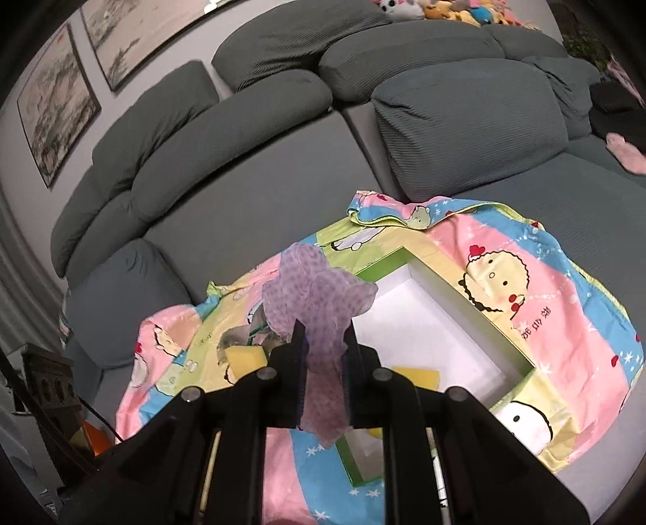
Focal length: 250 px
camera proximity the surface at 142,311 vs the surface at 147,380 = the surface at 147,380
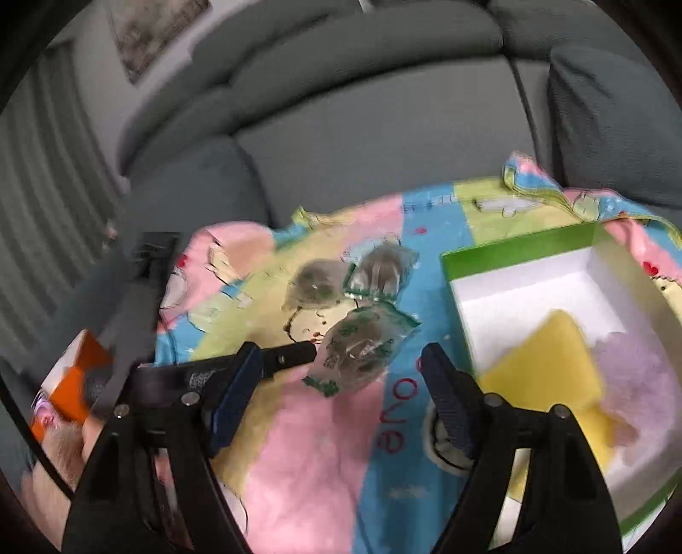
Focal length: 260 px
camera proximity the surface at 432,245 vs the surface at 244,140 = the surface at 432,245
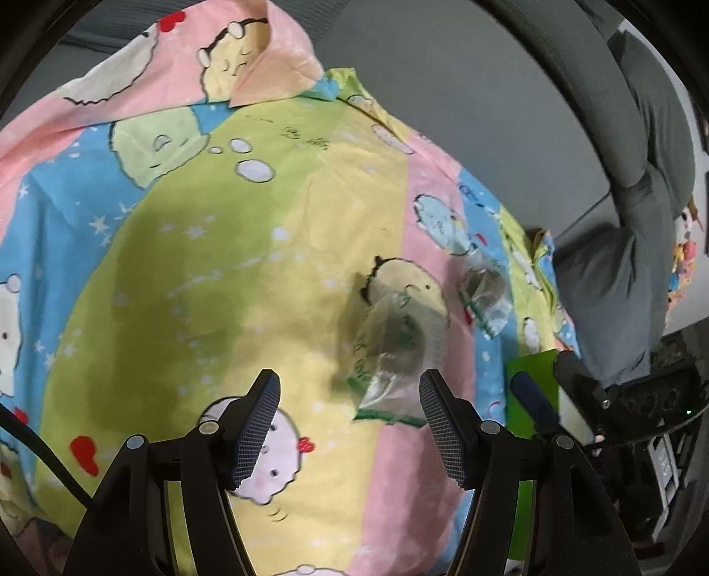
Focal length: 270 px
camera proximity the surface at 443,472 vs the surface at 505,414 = the surface at 443,472
